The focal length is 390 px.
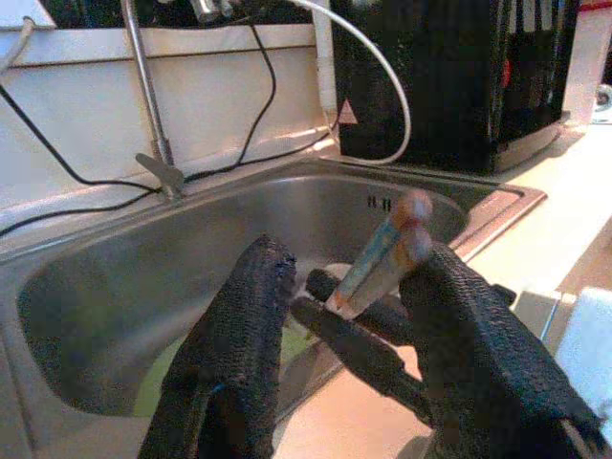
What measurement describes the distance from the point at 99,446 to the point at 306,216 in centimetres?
48.7

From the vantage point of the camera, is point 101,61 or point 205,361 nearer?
point 205,361

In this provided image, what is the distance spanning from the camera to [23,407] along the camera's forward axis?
23.4cm

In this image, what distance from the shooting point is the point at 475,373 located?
0.065 m

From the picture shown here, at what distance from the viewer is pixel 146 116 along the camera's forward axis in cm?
57.7

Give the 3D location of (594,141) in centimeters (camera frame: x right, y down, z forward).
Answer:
(48.1, -15.3, 64.5)

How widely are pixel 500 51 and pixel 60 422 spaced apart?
56.8cm

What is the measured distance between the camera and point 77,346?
1.448 ft

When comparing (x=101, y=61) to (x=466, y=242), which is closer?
(x=466, y=242)

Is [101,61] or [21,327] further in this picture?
[101,61]

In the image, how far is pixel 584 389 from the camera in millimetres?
88

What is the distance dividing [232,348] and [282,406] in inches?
6.46

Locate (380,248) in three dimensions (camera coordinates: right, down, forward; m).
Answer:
(0.016, 0.004, 0.088)

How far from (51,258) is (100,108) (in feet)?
0.733

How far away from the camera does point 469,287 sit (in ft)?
0.247

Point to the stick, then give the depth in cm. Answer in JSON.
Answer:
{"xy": [378, 263], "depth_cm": 9.2}

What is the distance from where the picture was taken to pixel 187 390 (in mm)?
60

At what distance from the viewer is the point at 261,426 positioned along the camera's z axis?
0.206 ft
